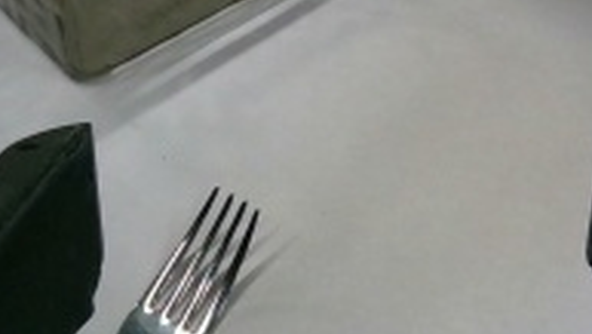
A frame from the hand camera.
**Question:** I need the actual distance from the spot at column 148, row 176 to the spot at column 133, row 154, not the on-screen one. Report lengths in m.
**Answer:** It comes to 0.011m.

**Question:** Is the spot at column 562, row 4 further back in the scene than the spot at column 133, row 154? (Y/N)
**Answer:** Y.

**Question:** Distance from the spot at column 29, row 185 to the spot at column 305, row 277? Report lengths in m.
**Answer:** They're about 0.150m apart.

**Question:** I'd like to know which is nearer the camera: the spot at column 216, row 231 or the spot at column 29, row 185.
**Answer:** That would be the spot at column 29, row 185.

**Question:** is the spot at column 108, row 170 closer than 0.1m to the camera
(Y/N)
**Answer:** N.

